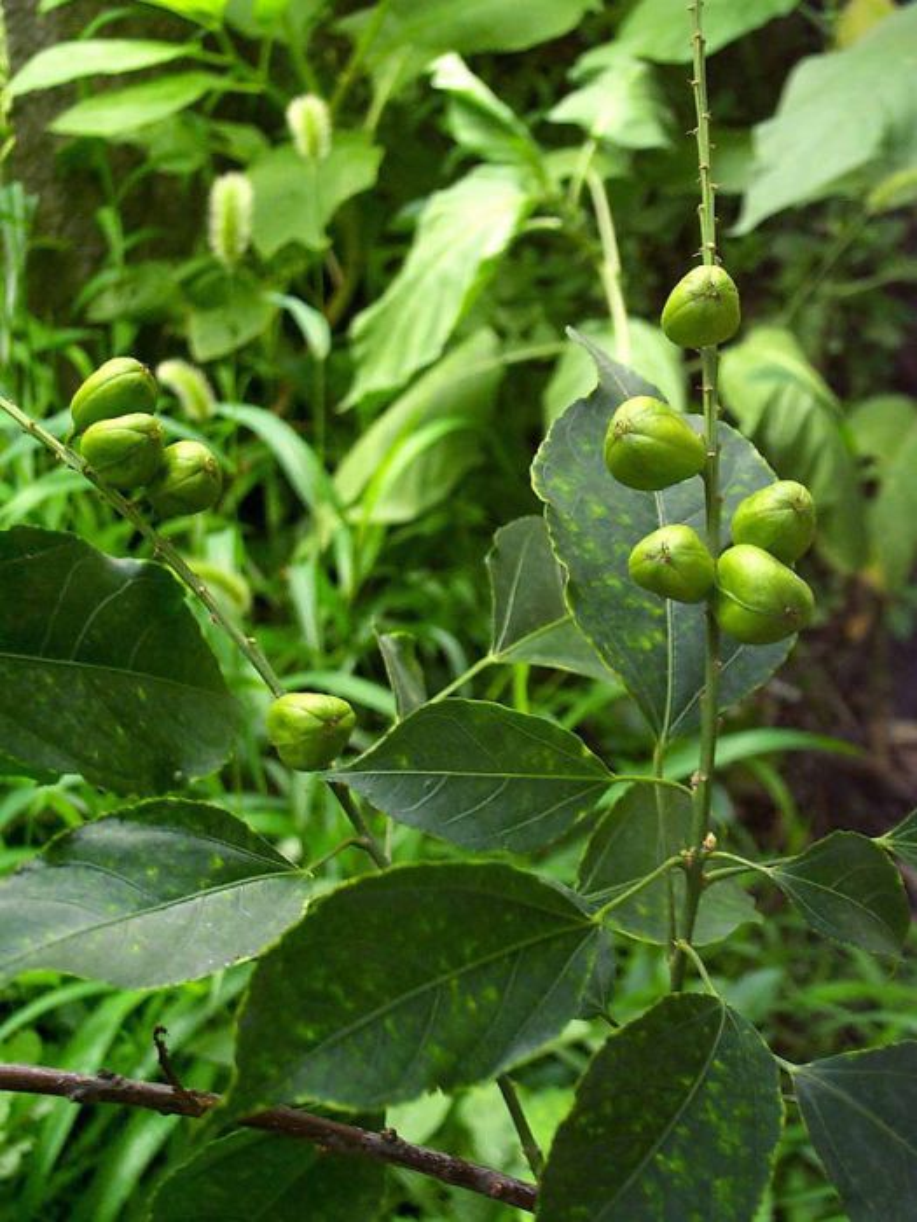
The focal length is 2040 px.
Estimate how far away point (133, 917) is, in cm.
27.4
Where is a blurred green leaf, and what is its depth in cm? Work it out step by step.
Pixel: (411, 987)
Opposite edges: (240, 1053), (589, 920)
Apparent span = √((589 - 240)² + (1053 - 920)²) = 373 px
Physical span ≈ 4.7 cm
Distance from the camera = focal length × physical span / apparent span = 2040 × 4.7 / 373 = 25.7 cm
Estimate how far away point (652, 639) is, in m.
0.316
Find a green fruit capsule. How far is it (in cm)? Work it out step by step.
Pixel: (760, 596)
Opposite edges: (720, 559), (799, 631)
Apparent span = √((799 - 720)² + (631 - 559)²) = 107 px
Physical span ≈ 1.4 cm
Distance from the camera = focal length × physical span / apparent span = 2040 × 1.4 / 107 = 26.7 cm
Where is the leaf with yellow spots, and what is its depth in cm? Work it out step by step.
Pixel: (669, 1123)
Opposite edges: (538, 1221), (758, 1036)
Apparent span = √((758 - 538)² + (1221 - 1036)²) = 287 px
Physical span ≈ 3.7 cm
Distance from the camera = focal length × physical span / apparent span = 2040 × 3.7 / 287 = 26.3 cm
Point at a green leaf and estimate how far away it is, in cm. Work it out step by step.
Pixel: (610, 540)
Opposite edges: (599, 355), (694, 721)
Apparent span = √((694 - 599)² + (721 - 355)²) = 378 px
Physical span ≈ 5.9 cm
Distance from the camera = focal length × physical span / apparent span = 2040 × 5.9 / 378 = 31.8 cm
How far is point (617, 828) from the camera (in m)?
0.337
